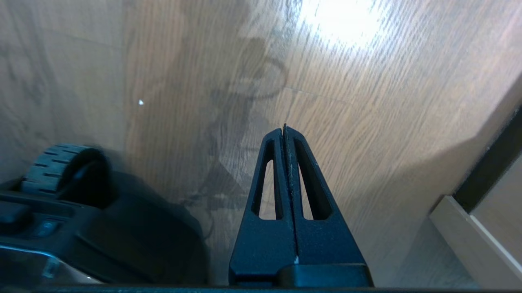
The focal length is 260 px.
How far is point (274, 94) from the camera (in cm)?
43.3
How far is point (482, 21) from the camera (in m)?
0.371
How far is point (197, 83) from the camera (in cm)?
43.2
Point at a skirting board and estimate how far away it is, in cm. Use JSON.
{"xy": [490, 263], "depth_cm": 37.8}
